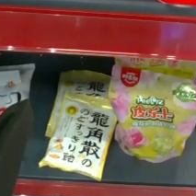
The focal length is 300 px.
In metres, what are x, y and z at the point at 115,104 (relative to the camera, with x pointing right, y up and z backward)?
(0.033, -0.012, -0.547)

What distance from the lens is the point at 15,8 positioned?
33.7 centimetres

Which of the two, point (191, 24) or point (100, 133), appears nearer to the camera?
point (191, 24)

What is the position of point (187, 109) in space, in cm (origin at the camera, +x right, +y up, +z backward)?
(15.5, -1.9, -50.9)

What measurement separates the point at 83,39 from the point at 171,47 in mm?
102

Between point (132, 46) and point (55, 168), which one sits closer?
point (132, 46)

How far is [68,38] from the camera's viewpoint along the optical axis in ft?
1.16

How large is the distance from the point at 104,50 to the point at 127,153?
0.32 metres

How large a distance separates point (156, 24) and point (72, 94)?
389 millimetres

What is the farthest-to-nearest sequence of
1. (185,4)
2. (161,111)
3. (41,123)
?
(41,123)
(161,111)
(185,4)

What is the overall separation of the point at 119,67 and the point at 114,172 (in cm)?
21.5

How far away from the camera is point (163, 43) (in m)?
0.34

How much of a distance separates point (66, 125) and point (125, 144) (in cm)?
13.4

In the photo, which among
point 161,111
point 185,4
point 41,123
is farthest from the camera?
point 41,123

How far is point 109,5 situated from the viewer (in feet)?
1.06

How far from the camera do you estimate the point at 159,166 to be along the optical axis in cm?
60.1

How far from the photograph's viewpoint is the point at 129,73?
0.53 m

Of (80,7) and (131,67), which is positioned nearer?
(80,7)

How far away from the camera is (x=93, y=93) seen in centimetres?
69.5

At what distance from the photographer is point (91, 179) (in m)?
0.59

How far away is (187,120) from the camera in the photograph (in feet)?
1.73

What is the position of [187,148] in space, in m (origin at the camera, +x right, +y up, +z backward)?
(0.191, -0.108, -0.620)

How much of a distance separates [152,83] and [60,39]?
0.22 metres
